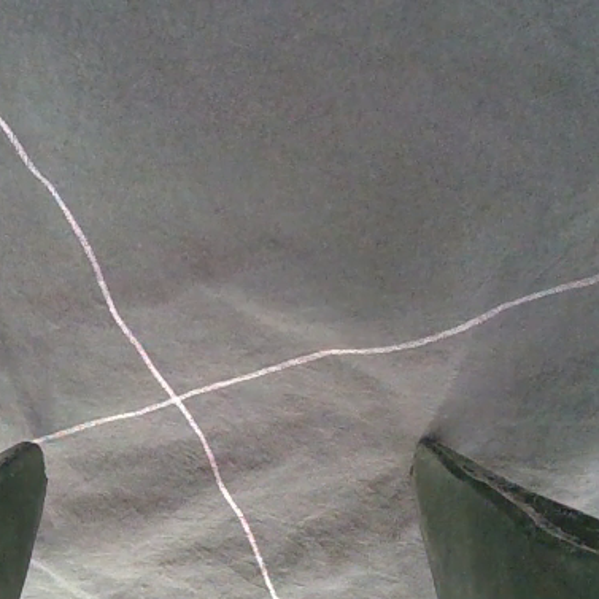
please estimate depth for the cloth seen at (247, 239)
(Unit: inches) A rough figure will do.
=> Somewhere near 5 in.
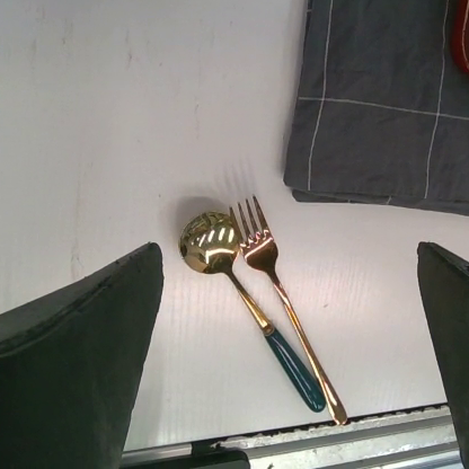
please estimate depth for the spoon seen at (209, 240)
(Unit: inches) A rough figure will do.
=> Somewhere near 11 in.
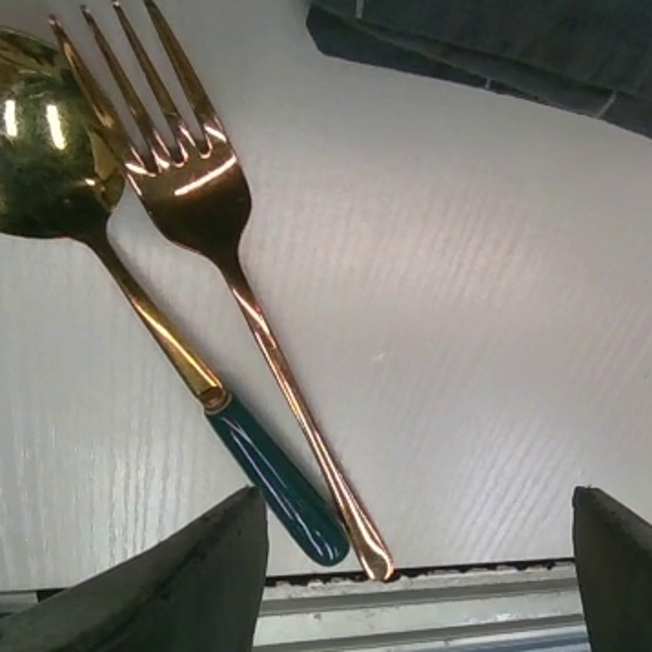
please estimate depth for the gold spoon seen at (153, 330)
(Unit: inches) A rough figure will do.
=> Somewhere near 7 in.
